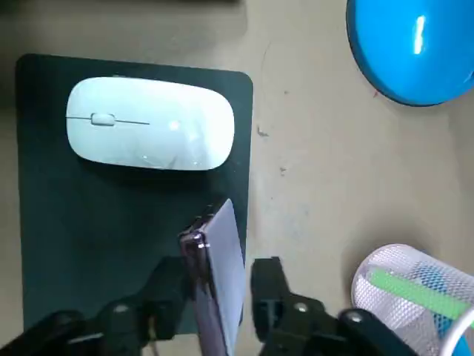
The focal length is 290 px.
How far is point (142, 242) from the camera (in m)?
0.217
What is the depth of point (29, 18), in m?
0.189
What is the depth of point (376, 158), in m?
0.244
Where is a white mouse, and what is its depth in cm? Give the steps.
Location: (150, 124)
Edges: (66, 115), (234, 132)
Size in pixels = √((234 − 66)² + (132 − 115)²) = 169 px
Physical size ≈ 11.0 cm
Distance = focal length × physical size ÷ size in pixels = 290 × 11.0 ÷ 169 = 18.9 cm
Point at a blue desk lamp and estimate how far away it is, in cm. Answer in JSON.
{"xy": [411, 44], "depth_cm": 22.8}
